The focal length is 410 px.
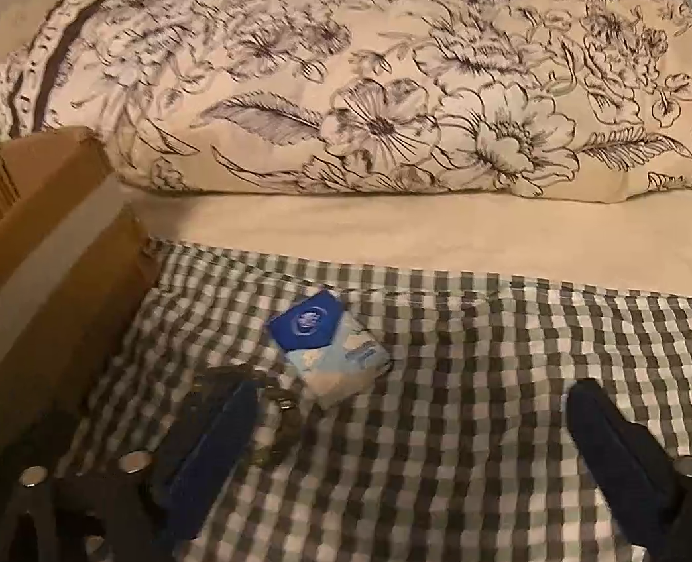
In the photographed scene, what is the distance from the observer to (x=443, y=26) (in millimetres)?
341

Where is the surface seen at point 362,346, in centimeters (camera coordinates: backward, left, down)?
(-25.1, -1.0, 4.0)

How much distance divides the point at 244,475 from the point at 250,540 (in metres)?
0.04

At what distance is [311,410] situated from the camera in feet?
0.82

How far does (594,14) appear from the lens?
0.30 m

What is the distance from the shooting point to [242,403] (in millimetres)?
104

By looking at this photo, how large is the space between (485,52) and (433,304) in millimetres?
242

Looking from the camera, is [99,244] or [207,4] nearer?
[99,244]

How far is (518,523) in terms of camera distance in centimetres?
17.7

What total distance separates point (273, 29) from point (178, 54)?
0.11m

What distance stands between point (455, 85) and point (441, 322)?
20.7 cm

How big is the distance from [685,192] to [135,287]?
1.838 ft

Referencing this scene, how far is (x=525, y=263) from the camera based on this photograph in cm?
30.2

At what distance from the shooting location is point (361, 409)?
243 mm

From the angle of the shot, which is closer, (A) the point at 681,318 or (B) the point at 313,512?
(B) the point at 313,512

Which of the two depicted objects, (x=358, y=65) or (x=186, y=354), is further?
(x=358, y=65)

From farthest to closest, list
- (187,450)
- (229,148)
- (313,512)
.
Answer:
(229,148), (313,512), (187,450)

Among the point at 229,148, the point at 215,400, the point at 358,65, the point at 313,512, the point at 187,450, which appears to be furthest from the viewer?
the point at 229,148

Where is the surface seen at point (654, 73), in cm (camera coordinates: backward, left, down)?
(-29.1, -30.9, -21.5)

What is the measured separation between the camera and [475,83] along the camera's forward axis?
1.030 feet

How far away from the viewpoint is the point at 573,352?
0.749 feet

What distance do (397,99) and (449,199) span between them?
10.7 cm

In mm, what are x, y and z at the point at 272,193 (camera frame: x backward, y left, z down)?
(-414, 78, -89)
